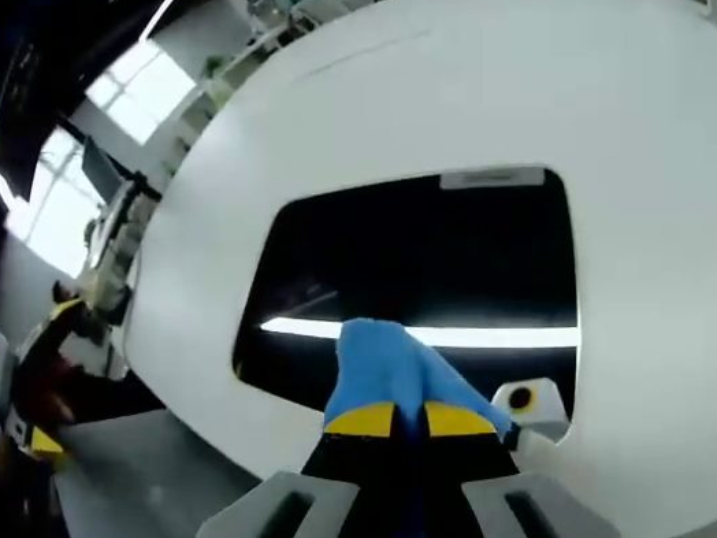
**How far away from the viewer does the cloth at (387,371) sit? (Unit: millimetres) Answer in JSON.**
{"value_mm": 118}

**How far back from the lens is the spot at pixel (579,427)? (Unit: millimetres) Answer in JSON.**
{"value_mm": 86}

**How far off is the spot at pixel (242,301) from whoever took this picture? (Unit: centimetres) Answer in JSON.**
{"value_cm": 24.1}

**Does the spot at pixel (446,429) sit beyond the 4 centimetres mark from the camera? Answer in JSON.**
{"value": true}

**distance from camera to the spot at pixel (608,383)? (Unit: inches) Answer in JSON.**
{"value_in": 3.4}

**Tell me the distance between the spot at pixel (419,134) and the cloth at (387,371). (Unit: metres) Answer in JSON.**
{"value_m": 0.192}

